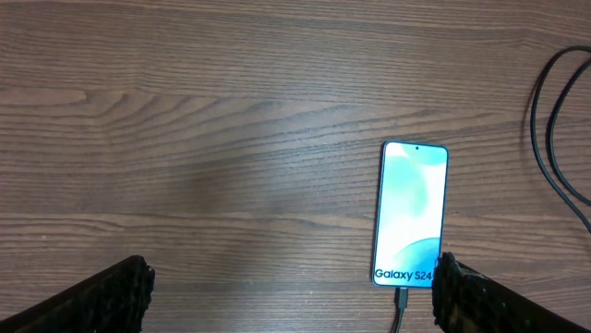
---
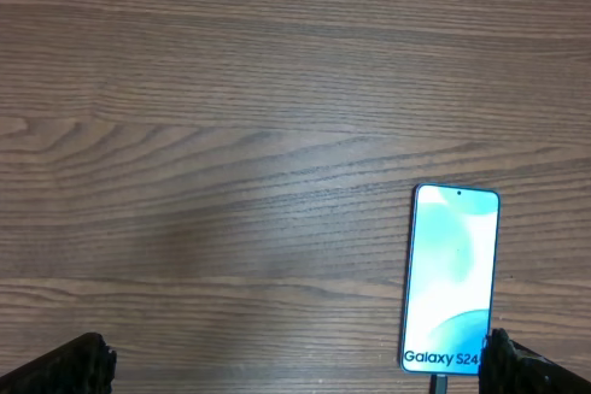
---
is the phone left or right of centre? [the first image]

right

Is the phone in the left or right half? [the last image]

right

